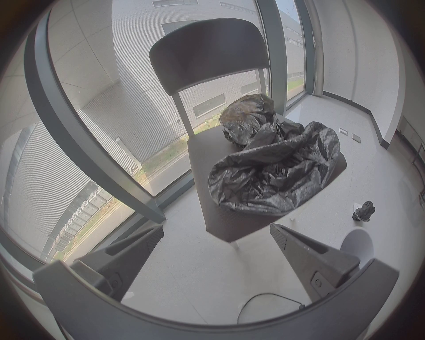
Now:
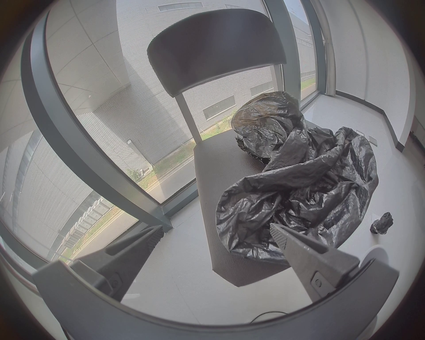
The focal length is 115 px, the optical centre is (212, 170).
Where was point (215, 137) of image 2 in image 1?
[205, 131]
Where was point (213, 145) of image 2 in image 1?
[205, 137]
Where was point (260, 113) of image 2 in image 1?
[242, 111]
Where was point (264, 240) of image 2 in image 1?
[244, 201]
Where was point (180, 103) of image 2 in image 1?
[176, 102]
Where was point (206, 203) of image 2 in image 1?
[199, 180]
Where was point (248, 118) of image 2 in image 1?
[232, 114]
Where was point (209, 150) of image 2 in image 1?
[202, 141]
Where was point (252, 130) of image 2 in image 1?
[236, 124]
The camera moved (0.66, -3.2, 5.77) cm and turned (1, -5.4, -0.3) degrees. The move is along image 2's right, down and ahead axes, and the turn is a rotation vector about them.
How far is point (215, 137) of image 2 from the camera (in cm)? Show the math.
Same point in image 1: (205, 131)
Lens distortion: small
With the camera's turn undone = (205, 131) rotated by (-1, 5.4, 0.3) degrees = (216, 133)
Disparity in y = 133 - 137 = -4 px, too small to triangulate
Estimated depth ≈ 34.9 cm
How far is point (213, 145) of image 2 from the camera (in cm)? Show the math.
Same point in image 1: (205, 137)
Lens distortion: small
With the camera's turn undone = (205, 137) rotated by (-1, 5.4, 0.3) degrees = (216, 139)
Disparity in y = 139 - 145 = -6 px, too small to triangulate
Estimated depth ≈ 32.2 cm
